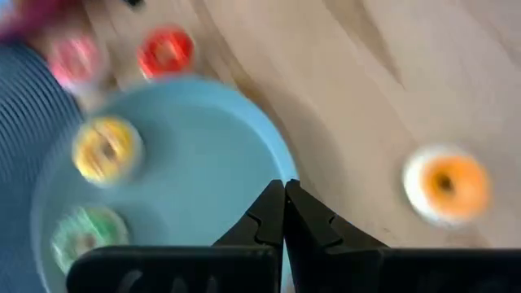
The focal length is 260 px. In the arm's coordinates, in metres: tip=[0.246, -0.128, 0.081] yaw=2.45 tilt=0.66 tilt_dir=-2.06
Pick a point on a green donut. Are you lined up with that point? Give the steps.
Green donut: at (85, 232)
Going straight down, the gripper lands at: (294, 208)
Offset right in the image ≈ -0.147 m
Offset up in the image ≈ -0.017 m
Image right, in the arm's axes = (cos(yaw), sin(yaw)) = (cos(2.45), sin(2.45)) = (-0.770, 0.638)
Image up, in the arm's axes = (-sin(yaw), cos(yaw)) = (-0.638, -0.770)
Move = offset right × image right + offset up × image up = -0.147 × (-0.770, 0.638) + (-0.017) × (-0.638, -0.770) = (0.124, -0.081) m
New position = tip + move = (0.246, -0.128) + (0.124, -0.081) = (0.370, -0.209) m
Length of the move = √(0.124² + (-0.081)²) = 0.148 m
Lined up (within 0.02 m)? 0.148 ≥ 0.02, so no
